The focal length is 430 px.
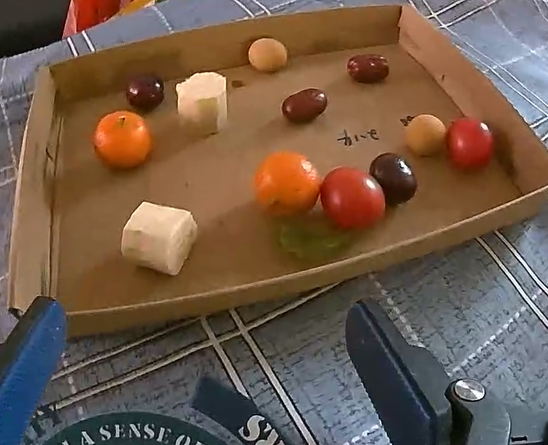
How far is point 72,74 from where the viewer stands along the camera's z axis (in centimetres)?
28.1

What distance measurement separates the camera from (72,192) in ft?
0.80

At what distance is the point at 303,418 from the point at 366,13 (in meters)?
0.30

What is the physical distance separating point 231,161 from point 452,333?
16.0 cm

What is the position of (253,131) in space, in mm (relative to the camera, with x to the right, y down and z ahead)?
(-12, -58, 273)

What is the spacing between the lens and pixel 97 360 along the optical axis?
0.19 m

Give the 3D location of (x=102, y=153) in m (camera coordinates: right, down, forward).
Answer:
(-0.100, -0.040, 0.236)

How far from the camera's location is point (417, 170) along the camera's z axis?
0.26 m

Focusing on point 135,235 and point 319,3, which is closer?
point 135,235

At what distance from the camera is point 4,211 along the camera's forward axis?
0.762 ft

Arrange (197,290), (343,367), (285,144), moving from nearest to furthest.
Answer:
(343,367) → (197,290) → (285,144)

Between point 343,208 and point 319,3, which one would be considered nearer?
point 343,208

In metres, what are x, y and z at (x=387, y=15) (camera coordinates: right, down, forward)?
(0.101, -0.169, 0.323)

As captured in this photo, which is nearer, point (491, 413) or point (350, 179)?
point (491, 413)

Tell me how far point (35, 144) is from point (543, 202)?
0.31 m

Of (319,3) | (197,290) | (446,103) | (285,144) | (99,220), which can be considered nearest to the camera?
(197,290)

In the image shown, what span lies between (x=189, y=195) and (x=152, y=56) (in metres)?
0.13

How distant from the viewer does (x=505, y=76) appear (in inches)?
12.82

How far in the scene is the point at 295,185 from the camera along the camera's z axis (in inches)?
8.34

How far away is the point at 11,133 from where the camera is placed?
0.27 m

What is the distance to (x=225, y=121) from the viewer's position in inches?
10.77

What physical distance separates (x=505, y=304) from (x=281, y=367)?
0.12 metres

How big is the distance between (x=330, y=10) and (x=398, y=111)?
0.328ft
